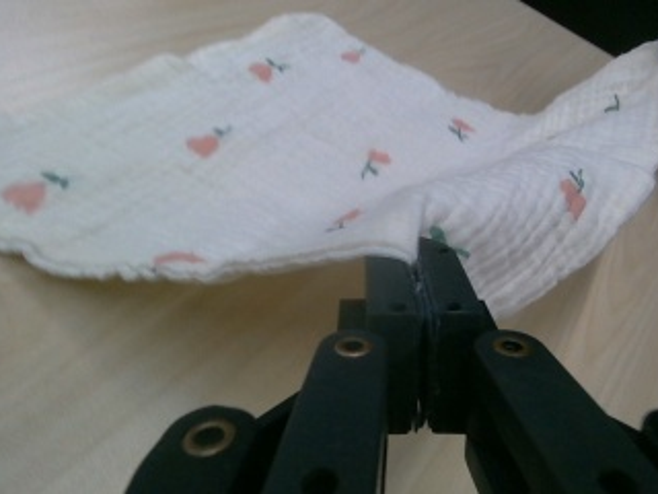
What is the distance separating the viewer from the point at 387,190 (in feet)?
0.793

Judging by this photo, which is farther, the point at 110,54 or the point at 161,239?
the point at 110,54

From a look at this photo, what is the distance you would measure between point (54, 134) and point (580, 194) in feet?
0.747

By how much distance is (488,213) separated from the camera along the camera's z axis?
12.9 centimetres

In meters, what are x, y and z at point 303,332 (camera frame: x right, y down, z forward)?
(-0.010, 0.034, 0.181)

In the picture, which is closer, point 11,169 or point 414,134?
point 11,169

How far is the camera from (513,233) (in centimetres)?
13.5

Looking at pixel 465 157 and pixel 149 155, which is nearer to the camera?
pixel 149 155

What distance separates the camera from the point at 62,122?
22.1cm

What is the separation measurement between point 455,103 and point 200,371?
0.254 m

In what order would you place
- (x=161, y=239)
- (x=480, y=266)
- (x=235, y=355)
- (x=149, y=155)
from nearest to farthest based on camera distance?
(x=480, y=266)
(x=235, y=355)
(x=161, y=239)
(x=149, y=155)

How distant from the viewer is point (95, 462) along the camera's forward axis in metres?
0.140

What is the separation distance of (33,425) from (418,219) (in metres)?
0.131

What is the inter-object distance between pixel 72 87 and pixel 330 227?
0.499 feet

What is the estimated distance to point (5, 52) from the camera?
24.2cm

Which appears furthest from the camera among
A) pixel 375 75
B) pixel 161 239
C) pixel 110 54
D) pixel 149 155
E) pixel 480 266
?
pixel 375 75

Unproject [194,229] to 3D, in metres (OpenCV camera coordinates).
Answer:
(-0.058, -0.008, 0.198)

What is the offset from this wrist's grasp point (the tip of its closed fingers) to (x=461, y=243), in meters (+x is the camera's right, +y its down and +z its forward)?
(0.020, -0.008, 0.014)

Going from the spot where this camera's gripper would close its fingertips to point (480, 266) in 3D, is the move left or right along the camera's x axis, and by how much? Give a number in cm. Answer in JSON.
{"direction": "right", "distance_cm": 2.8}

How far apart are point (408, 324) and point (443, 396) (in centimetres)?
1.4

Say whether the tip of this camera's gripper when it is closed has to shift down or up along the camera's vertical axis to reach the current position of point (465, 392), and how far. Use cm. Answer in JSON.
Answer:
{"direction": "down", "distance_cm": 1.7}

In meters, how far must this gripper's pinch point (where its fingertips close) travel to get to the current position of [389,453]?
0.080

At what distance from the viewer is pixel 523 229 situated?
137mm

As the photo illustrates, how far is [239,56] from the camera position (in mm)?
292

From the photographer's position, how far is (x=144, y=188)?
208mm

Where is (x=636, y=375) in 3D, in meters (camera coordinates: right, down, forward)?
(0.148, 0.062, 0.203)

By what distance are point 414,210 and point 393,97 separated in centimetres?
21.0
